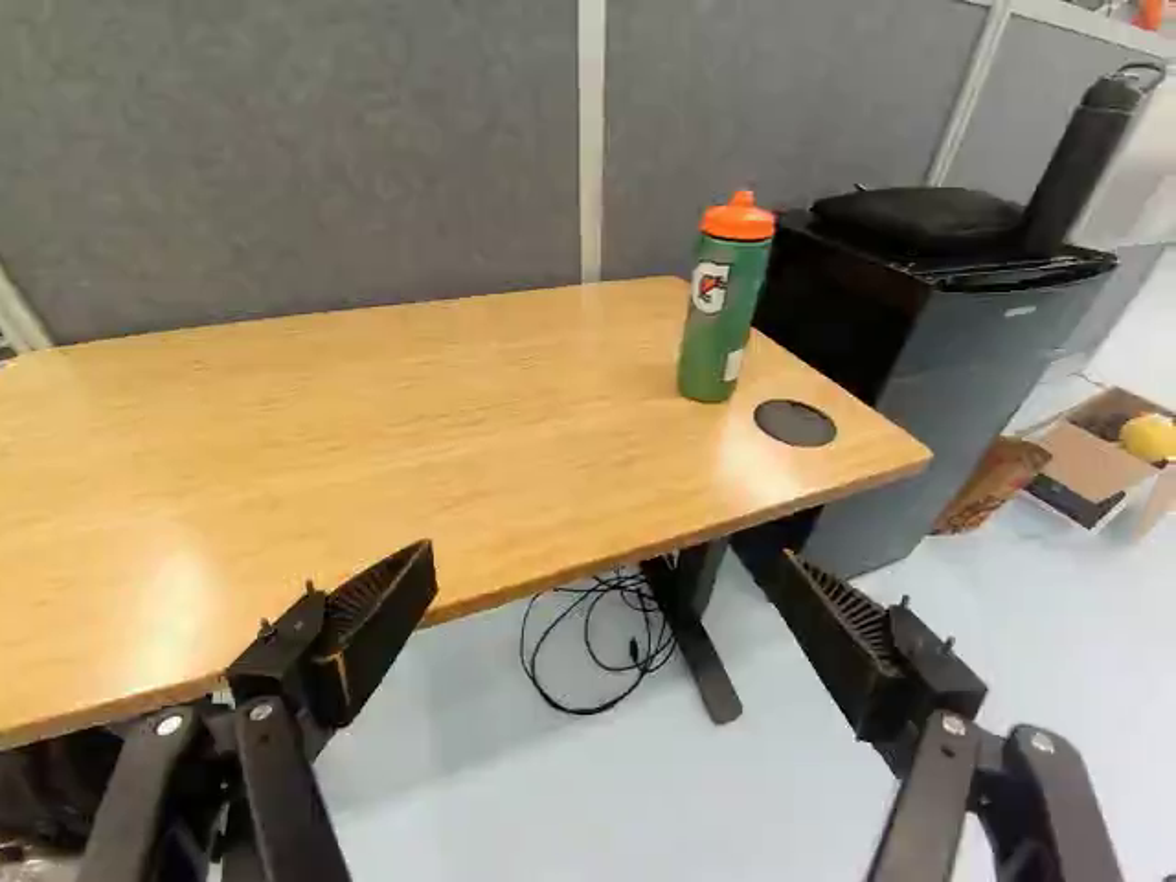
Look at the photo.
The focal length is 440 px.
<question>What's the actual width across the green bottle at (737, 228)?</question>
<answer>67 mm</answer>
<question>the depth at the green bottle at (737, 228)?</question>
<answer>402 mm</answer>
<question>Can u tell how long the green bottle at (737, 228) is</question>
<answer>214 mm</answer>
